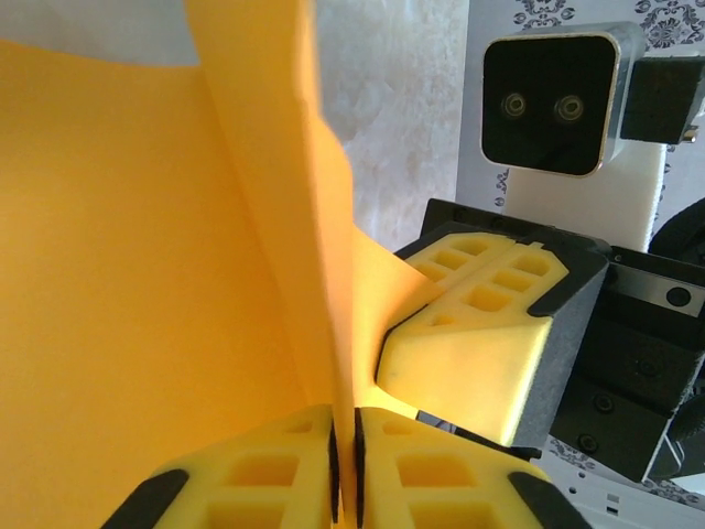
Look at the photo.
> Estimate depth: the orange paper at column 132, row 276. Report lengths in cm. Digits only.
15.0
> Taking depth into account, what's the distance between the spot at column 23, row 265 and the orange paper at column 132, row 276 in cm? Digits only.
3.1
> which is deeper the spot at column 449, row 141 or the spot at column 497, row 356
spot at column 449, row 141
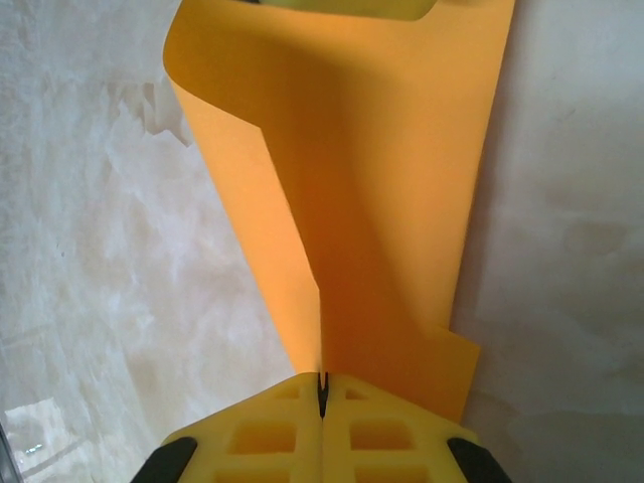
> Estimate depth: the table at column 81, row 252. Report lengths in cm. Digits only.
21.4
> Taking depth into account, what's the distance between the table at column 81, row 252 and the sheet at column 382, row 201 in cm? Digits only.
19.3
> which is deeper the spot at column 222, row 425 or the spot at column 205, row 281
spot at column 205, row 281
